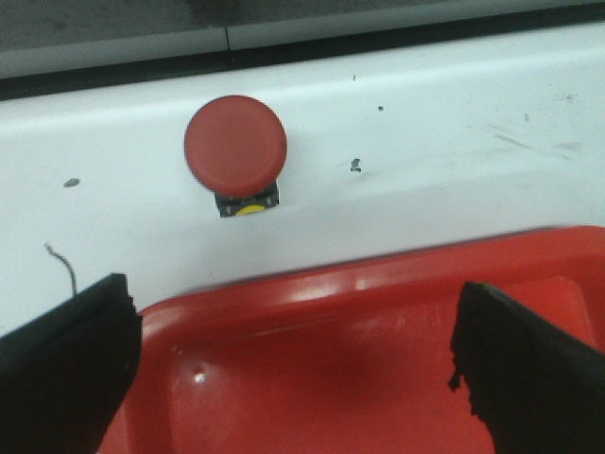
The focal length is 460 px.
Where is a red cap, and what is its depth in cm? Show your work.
Position in the image: (234, 145)
Opposite edges: (184, 146), (285, 146)
Size in the image = 285 - 184 = 101 px
True size ~ 3.9 cm
Distance = focal length * true size / size in the image = 460 * 3.9 / 101 = 17.8 cm
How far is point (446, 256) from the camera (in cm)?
21.7
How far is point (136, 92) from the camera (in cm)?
25.5
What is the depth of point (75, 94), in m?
0.253
